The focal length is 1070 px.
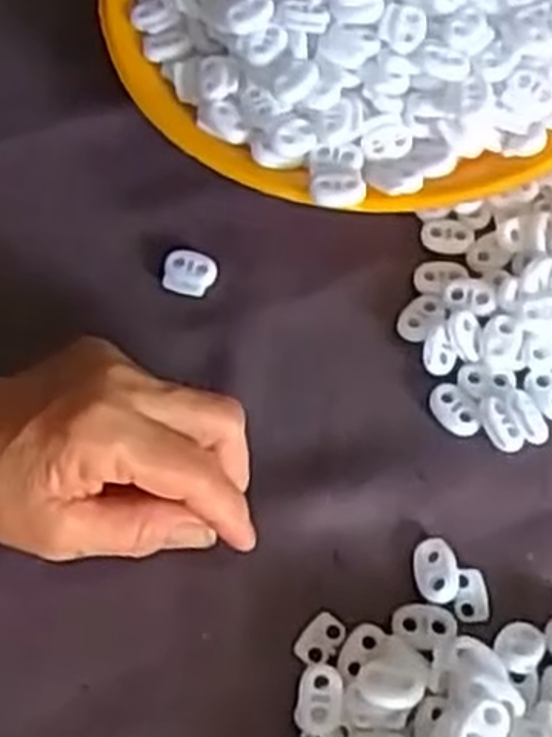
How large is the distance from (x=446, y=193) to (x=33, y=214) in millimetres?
188

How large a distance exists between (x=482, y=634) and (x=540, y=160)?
187 mm

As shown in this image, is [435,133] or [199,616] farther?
[435,133]

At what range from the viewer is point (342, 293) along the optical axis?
0.45 meters

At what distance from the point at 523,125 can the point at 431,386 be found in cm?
11.4

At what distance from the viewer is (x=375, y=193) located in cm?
42.3

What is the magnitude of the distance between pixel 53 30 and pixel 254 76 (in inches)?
5.12

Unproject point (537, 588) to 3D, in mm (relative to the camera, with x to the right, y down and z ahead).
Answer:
(93, 78, 394)

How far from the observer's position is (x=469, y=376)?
1.397ft

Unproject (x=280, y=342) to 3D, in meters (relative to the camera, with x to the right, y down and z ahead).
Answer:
(0.002, -0.011, 0.444)

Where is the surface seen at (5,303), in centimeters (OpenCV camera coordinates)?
(-11.8, -2.8, 45.9)

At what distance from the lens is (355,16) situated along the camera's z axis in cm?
43.0

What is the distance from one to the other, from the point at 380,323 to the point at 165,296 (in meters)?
0.09

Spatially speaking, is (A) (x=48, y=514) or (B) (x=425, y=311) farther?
(B) (x=425, y=311)

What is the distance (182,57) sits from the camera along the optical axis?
1.491 ft

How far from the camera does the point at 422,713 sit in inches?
14.69

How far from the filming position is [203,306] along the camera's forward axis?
0.45m

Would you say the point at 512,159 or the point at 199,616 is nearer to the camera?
the point at 199,616

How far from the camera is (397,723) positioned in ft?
1.20

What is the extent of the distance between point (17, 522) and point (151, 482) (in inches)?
1.91

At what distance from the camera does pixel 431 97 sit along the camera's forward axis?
0.43 m
